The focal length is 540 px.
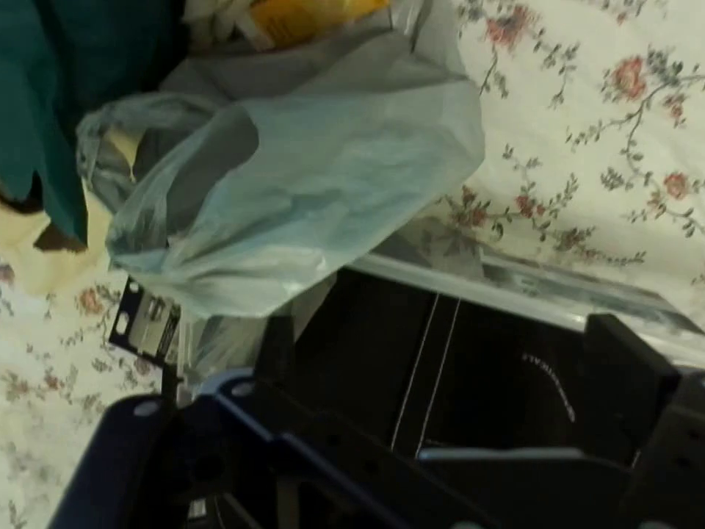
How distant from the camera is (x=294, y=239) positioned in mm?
284

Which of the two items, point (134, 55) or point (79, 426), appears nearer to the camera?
point (134, 55)

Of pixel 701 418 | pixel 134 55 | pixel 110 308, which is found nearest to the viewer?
pixel 701 418

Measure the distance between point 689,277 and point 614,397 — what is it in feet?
1.510

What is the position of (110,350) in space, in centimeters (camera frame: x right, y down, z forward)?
(-32.2, 11.5, 70.8)

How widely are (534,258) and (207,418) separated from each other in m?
0.492

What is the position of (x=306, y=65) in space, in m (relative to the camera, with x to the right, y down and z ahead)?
(-0.041, -0.177, 0.477)

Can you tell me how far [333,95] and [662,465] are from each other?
1.103 feet

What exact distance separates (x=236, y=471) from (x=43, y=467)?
85.7cm

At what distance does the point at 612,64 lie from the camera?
1.598 ft

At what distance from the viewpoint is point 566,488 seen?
0.089 m

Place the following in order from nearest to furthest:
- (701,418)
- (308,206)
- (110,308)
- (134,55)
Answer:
(701,418)
(308,206)
(134,55)
(110,308)

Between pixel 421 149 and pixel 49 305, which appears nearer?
pixel 421 149

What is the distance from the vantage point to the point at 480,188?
54.7 cm

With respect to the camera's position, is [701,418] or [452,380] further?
[452,380]

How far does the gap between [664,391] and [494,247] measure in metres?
0.445

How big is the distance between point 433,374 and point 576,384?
4.88 inches

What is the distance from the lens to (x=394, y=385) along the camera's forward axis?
463 mm

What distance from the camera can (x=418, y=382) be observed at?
1.524ft

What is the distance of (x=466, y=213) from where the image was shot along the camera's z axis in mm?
558

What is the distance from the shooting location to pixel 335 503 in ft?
0.270

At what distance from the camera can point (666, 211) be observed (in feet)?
1.684

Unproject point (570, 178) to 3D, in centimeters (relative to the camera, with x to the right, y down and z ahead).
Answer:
(20.9, -8.3, 52.4)
